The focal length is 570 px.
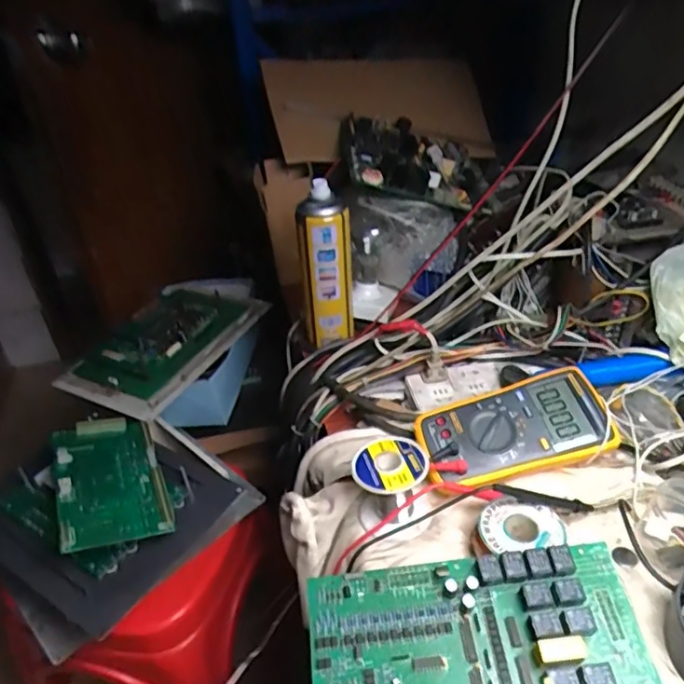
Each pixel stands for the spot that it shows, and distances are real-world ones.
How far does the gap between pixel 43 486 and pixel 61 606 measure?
0.15 meters

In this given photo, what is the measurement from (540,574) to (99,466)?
1.753 feet

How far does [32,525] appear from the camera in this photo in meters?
0.68

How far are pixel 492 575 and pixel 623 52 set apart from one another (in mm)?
511

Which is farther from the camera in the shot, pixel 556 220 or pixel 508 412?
pixel 556 220

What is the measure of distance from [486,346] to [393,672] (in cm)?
37.8

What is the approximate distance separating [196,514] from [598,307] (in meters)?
0.55

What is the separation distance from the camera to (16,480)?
28.41 inches

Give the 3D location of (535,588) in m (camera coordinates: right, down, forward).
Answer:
(0.136, 0.174, 0.399)

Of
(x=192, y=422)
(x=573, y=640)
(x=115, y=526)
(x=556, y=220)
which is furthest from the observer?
(x=192, y=422)

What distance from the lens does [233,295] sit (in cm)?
98.9

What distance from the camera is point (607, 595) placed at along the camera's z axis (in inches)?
15.93

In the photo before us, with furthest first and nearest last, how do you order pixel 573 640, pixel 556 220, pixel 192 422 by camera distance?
pixel 192 422
pixel 556 220
pixel 573 640

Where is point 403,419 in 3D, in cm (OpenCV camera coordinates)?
(6.4, 8.2, 59.5)

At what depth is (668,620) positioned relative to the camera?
0.42m

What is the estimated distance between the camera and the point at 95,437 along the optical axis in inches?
29.03

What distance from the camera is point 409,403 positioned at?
66.4cm

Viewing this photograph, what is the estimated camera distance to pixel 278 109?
863 millimetres

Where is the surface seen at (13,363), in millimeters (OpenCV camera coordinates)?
(-969, 65, 1670)

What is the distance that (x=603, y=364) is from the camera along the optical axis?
1.993 ft

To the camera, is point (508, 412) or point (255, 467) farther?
point (255, 467)

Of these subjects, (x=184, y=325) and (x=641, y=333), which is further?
(x=184, y=325)

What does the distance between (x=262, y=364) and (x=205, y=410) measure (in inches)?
6.42
